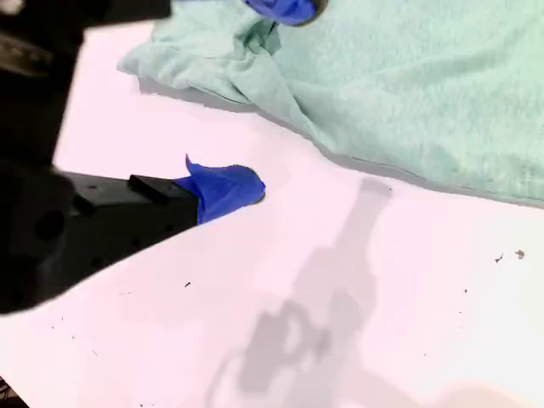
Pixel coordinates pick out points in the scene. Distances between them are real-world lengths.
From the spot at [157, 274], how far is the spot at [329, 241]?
12.6cm.

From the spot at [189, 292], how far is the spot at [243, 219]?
5.7cm.

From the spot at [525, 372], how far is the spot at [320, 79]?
14.3cm.

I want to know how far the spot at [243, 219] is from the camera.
19.4cm.

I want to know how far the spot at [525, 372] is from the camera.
10.9cm.

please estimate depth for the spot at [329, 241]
15.9cm.

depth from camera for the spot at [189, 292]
20.4cm.

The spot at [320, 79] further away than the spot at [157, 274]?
No.

